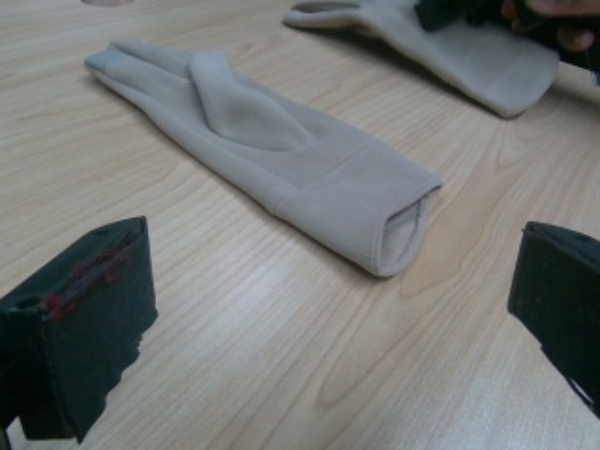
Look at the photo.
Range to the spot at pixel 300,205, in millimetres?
195 mm
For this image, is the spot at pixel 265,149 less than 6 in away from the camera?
No
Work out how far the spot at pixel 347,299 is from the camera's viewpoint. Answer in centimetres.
16.5 cm
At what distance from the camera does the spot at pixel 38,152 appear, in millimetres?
210 mm
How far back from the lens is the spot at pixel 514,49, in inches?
12.7 in
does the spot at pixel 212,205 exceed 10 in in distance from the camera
No
